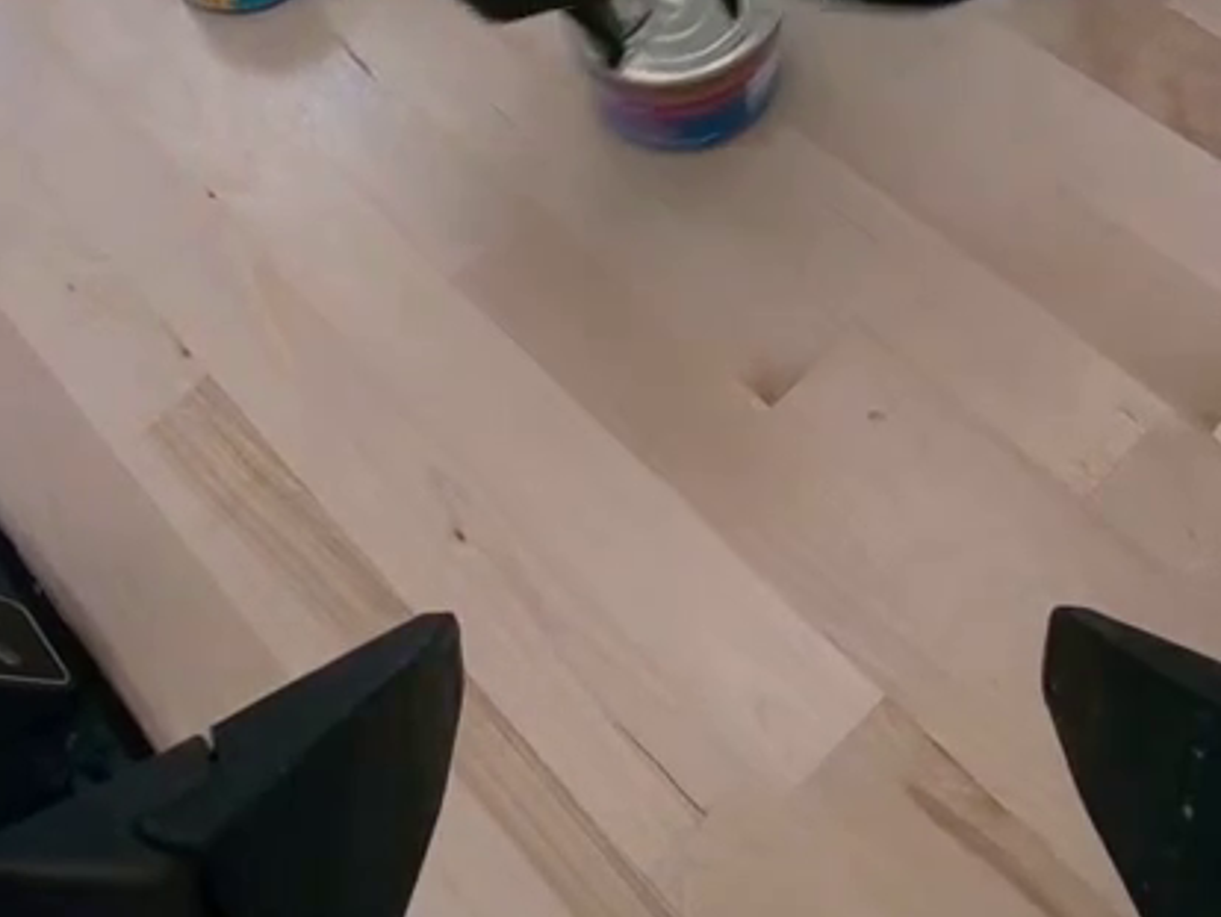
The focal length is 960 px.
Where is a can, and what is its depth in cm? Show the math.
Position in the image: (688, 89)
Edge pixels: (585, 56), (777, 56)
Apparent span = 777 - 585 = 192 px
Actual span ≈ 7.3 cm
Depth = focal length · actual span / apparent span = 960 · 7.3 / 192 = 36.5 cm
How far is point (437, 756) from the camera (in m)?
0.099
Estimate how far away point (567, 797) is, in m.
0.306
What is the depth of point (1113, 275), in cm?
34.3
